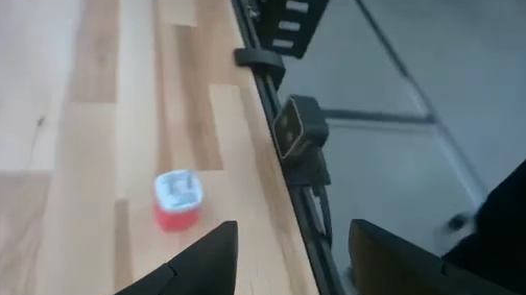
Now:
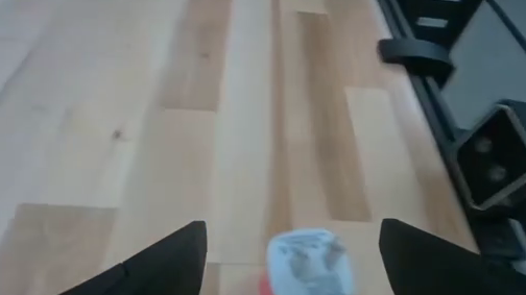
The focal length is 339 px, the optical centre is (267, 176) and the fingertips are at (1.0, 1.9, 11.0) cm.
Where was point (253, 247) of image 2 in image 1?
[147, 187]
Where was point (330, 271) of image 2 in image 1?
[190, 190]
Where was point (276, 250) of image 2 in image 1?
[159, 183]
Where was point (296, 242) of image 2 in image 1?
[170, 177]
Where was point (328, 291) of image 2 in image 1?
[189, 199]
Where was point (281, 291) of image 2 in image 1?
[164, 203]
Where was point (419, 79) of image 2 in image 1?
[260, 77]
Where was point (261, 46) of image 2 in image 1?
[146, 53]
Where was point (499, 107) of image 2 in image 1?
[289, 99]
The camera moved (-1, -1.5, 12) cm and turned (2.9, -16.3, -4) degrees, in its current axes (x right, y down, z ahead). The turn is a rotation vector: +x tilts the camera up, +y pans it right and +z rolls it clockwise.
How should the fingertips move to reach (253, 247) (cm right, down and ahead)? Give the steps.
In image 1: (147, 187)
Lens distortion: small
Corrected for the turn = (147, 187) rotated by (-2.9, 16.3, 4) degrees = (247, 199)
Parallax in y = 199 - 247 = -48 px
Pixels from centre = 199 - 176 = 23 px
Depth = (focal length * move down - pixels from centre * move ahead) / parallax = (339 * (-1.5) - 23 * 12) / (-48) = (-508.5 - 276) / (-48) = -784.5 / (-48) = 16.3 cm
Right of the camera = (x - centre x) * depth / focal length = (253 - 267) * 16.3 / 339 = -0.7 cm
Down from the camera = (y - centre y) * depth / focal length = (247 - 176) * 16.3 / 339 = 3.4 cm
From the fingertips = (right, down, depth) - fingertips = (-0.7, 3.4, 16.3) - (1.0, 1.9, 11.0) = (-1.7, 1.5, 5.3) cm
If I closed now, would that point be between the fingertips? no
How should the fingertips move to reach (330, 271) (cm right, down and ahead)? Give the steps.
In image 1: (190, 190)
Lens distortion: small
Corrected for the turn = (190, 190) rotated by (-2.9, 16.3, 4) degrees = (286, 205)
Parallax in y = 205 - 271 = -66 px
Pixels from centre = 205 - 176 = 29 px
Depth = (focal length * move down - pixels from centre * move ahead) / parallax = (339 * (-1.5) - 29 * 12) / (-66) = (-508.5 - 348) / (-66) = -856.5 / (-66) = 13.0 cm
Right of the camera = (x - centre x) * depth / focal length = (330 - 267) * 13.0 / 339 = 2.4 cm
Down from the camera = (y - centre y) * depth / focal length = (271 - 176) * 13.0 / 339 = 3.6 cm
From the fingertips = (right, down, depth) - fingertips = (2.4, 3.6, 13.0) - (1.0, 1.9, 11.0) = (1.4, 1.7, 2.0) cm
If I closed now, would that point be between the fingertips? no
